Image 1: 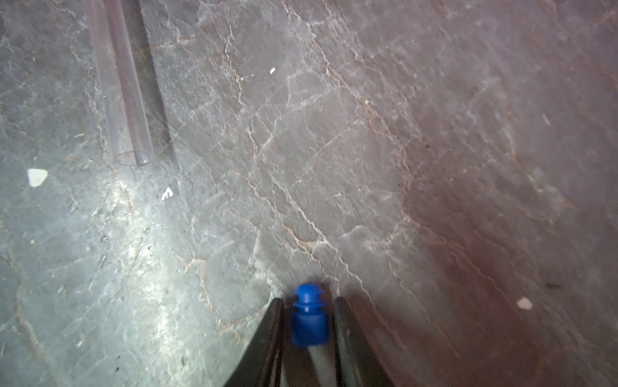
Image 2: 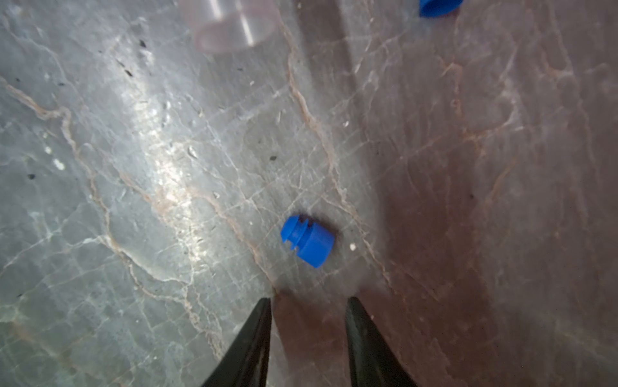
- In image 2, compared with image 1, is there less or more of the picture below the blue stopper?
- more
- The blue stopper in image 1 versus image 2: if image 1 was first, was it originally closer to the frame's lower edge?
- yes
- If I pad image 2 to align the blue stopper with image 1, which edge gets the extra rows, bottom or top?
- top
